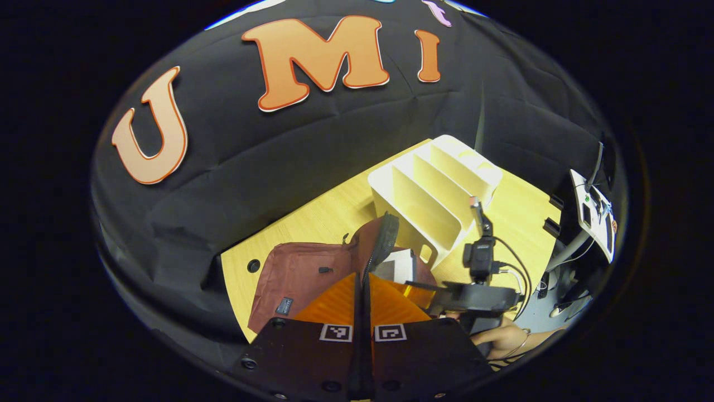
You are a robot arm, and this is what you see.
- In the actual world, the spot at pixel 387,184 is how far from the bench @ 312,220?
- Estimated: 29.7 cm.
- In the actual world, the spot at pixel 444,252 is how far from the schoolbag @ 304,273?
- Estimated: 35.3 cm.
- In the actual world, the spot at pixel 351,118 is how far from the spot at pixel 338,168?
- Estimated: 20.8 cm.
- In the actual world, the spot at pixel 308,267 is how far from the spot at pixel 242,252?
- Estimated: 36.3 cm.
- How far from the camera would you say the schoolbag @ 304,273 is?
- Its depth is about 35.9 cm.
